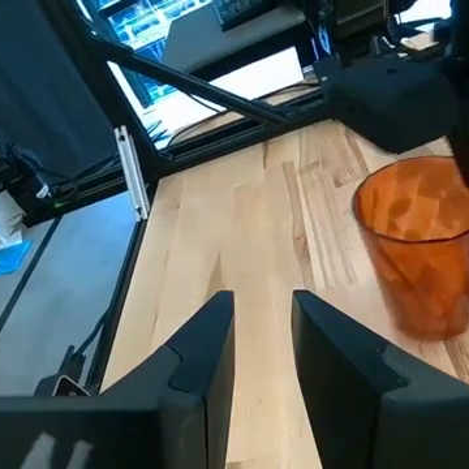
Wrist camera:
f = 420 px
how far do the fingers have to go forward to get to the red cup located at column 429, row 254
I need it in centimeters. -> Around 14.0 centimeters forward.
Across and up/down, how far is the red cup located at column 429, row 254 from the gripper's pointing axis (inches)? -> It's 4.3 inches to the right and 1.7 inches down in the gripper's frame.
